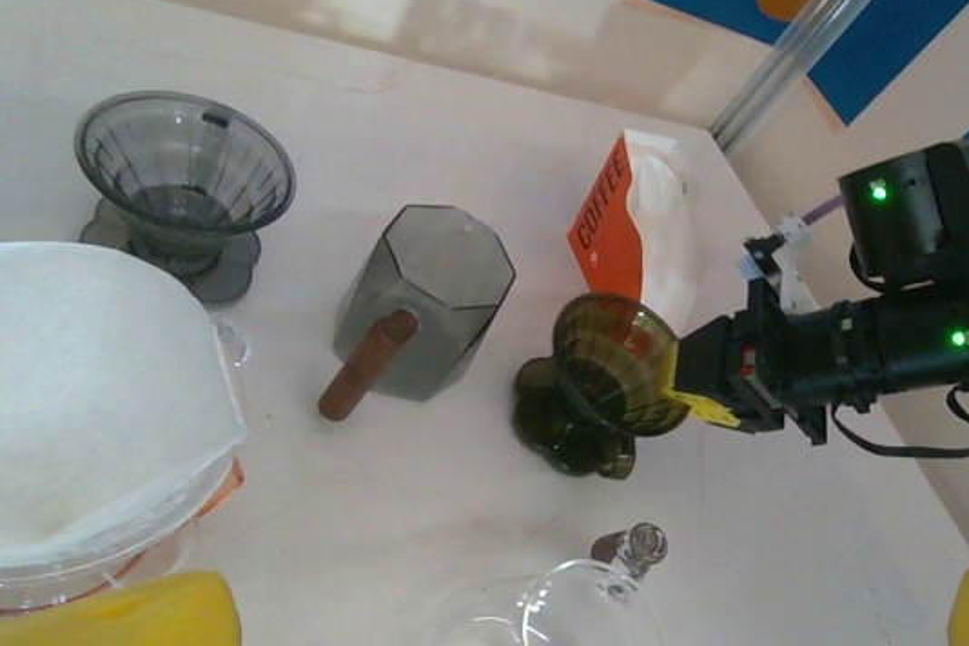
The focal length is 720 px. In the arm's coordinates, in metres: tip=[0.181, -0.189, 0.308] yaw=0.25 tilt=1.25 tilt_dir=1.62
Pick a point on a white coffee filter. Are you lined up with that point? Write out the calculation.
White coffee filter: pixel (118, 405)
Going straight down, the gripper lands: below the image
Offset right in the image ~ -0.088 m
Offset up in the image ~ 0.106 m
Image right, in the arm's axes = (cos(yaw), sin(yaw)) = (cos(0.25), sin(0.25)) = (0.969, 0.247)
Image up, in the arm's axes = (-sin(yaw), cos(yaw)) = (-0.247, 0.969)
Move = offset right * image right + offset up * image up = -0.088 * (0.969, 0.247) + 0.106 * (-0.247, 0.969) = (-0.111, 0.081) m
New position = tip + move = (0.181, -0.189) + (-0.111, 0.081) = (0.070, -0.108) m
Length of the move = sqrt((-0.111)**2 + 0.081**2) = 0.137 m
Lined up (within 0.02 m)? 0.137 >= 0.02, so no
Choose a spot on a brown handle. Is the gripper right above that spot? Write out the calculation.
Brown handle: pixel (389, 332)
Going straight down, the gripper lands: below the image
Offset right in the image ~ 0.000 m
Offset up in the image ~ 0.215 m
Image right, in the arm's axes = (cos(yaw), sin(yaw)) = (cos(0.25), sin(0.25)) = (0.969, 0.247)
Image up, in the arm's axes = (-sin(yaw), cos(yaw)) = (-0.247, 0.969)
Move = offset right * image right + offset up * image up = 0.000 * (0.969, 0.247) + 0.215 * (-0.247, 0.969) = (-0.053, 0.208) m
New position = tip + move = (0.181, -0.189) + (-0.053, 0.208) = (0.128, 0.019) m
Length of the move = sqrt((-0.053)**2 + 0.208**2) = 0.215 m
Lined up (within 0.02 m)? 0.215 >= 0.02, so no
